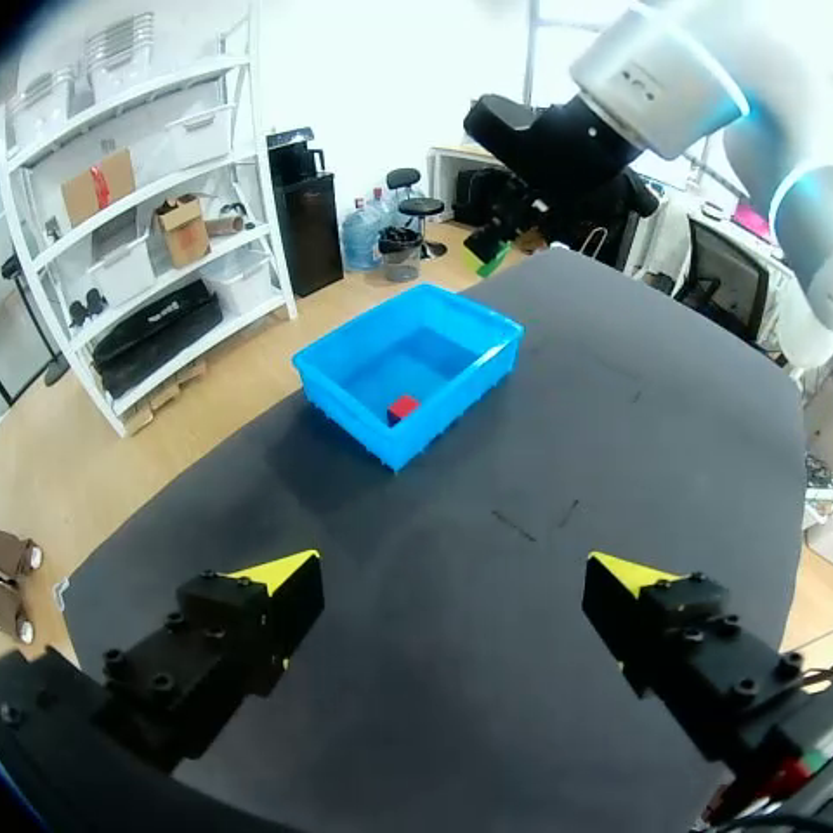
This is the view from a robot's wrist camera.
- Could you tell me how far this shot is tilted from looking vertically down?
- 42 degrees
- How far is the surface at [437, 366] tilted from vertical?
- 90 degrees
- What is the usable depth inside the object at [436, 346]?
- 6.9 cm
